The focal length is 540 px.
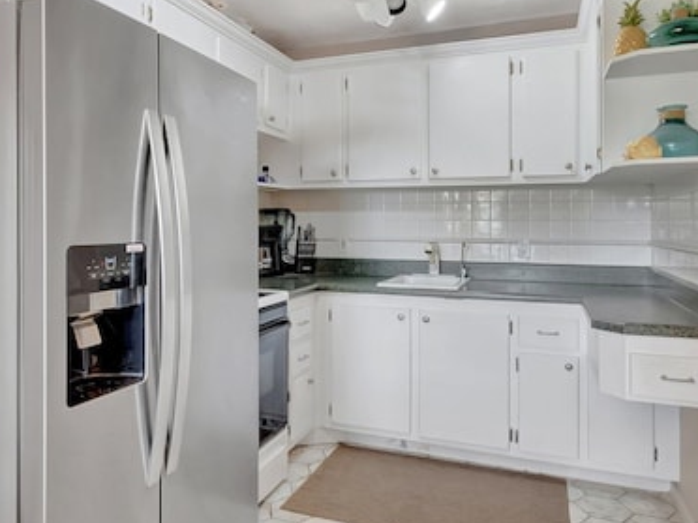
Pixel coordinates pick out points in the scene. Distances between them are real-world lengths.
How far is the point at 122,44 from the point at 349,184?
7.37 ft

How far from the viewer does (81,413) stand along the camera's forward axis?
1127mm

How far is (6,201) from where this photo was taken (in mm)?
1024

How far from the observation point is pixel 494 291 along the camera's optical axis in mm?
2904

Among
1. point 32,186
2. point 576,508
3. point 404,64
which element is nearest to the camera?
point 32,186

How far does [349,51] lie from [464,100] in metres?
0.92

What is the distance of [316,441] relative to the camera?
3192mm

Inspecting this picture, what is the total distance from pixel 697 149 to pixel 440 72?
149 cm

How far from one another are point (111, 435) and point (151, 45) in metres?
0.93

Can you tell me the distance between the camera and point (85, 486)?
45.0 inches

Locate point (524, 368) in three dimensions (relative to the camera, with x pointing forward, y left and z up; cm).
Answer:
(277, -86, -52)

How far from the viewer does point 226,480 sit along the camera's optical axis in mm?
1688

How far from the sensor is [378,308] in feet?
9.86

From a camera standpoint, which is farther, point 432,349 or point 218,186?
point 432,349

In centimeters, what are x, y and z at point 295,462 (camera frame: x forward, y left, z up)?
(293, 30, -107)

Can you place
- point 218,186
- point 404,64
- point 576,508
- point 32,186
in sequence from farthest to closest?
point 404,64 → point 576,508 → point 218,186 → point 32,186

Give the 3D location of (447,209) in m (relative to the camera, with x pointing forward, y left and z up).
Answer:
(3.43, -0.61, 0.34)

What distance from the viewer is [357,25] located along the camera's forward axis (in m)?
3.23

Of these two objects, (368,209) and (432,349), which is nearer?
(432,349)

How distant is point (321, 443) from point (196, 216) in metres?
2.09

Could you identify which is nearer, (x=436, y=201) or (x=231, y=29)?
(x=231, y=29)

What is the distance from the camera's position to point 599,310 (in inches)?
88.3

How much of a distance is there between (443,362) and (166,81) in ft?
6.84
